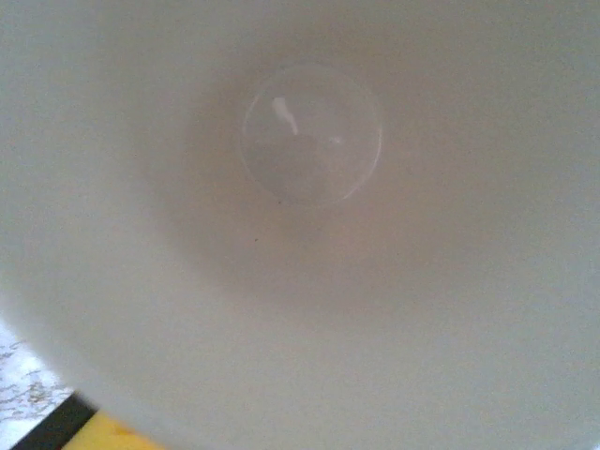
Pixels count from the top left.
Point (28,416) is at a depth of 13.6cm.
